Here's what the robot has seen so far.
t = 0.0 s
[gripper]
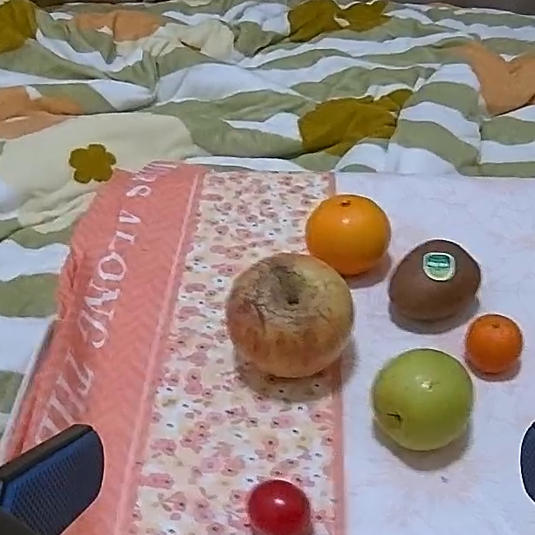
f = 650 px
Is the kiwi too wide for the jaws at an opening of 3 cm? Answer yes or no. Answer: Yes
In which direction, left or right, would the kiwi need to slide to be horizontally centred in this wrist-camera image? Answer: Left
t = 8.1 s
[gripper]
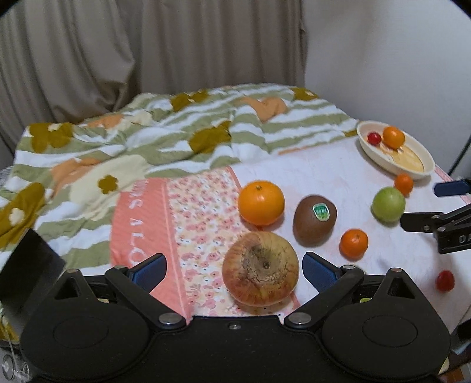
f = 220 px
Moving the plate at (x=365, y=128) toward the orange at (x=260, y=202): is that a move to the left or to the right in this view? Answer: Left
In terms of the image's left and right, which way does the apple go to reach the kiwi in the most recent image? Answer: Left
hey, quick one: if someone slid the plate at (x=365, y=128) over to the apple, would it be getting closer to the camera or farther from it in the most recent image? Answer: Closer
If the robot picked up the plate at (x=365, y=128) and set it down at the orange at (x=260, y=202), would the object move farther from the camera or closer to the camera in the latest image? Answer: Closer
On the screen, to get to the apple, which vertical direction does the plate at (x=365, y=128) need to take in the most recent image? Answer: Down
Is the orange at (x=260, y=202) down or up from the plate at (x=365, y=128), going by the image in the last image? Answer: Down
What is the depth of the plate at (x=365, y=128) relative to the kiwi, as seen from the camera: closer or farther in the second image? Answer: Farther
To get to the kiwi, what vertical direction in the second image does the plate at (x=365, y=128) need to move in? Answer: Down
